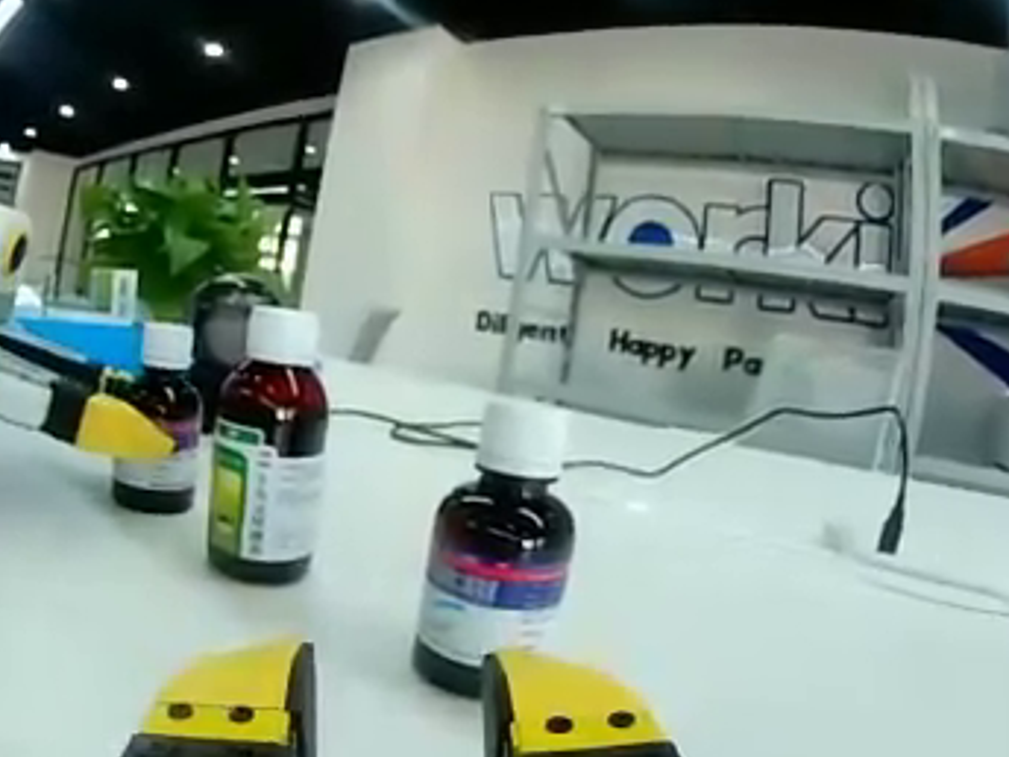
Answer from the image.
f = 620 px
If the robot exchanged the positions of the similar dark bottle at (491, 570) and the small bottle at (153, 494), would the small bottle at (153, 494) appear on the left or right of the similar dark bottle at (491, 570)?
Answer:
Right.
Which side should I shove the small bottle at (153, 494) from, right or left, so it slides out of the frame across the more distant side edge?
Answer:
Left.
